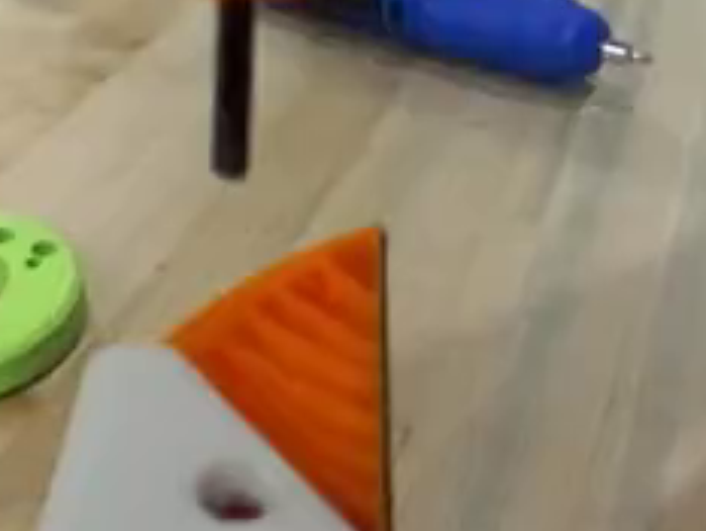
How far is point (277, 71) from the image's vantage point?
1.851ft

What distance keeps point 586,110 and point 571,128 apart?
20 mm

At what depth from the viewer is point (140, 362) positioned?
0.15m

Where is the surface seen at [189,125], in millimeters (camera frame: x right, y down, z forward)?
(-77, -66, 521)

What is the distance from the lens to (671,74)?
0.58 metres

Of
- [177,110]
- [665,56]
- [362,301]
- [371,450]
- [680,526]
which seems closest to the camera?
[371,450]

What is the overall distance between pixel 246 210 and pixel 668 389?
188 mm

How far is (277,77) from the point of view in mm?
559

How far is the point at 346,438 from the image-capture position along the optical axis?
14.8cm

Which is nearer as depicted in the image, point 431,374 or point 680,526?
point 680,526

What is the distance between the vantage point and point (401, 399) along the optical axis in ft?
1.28

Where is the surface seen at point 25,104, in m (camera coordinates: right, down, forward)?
(-0.156, -0.077, 0.530)

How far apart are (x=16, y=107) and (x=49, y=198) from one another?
0.08 m

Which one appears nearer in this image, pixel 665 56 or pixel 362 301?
pixel 362 301

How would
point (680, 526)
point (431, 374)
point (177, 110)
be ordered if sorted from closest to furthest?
point (680, 526)
point (431, 374)
point (177, 110)

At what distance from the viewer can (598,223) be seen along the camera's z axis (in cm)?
47.5

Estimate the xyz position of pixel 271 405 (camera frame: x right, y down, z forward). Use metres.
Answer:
(-0.011, 0.019, 0.154)

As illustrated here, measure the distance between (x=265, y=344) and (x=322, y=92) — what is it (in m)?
0.40

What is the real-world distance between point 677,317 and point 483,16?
194 mm

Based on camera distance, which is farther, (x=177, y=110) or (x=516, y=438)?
(x=177, y=110)

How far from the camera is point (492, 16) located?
54.3cm

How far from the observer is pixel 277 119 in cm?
52.8

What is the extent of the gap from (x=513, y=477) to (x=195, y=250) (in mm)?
164
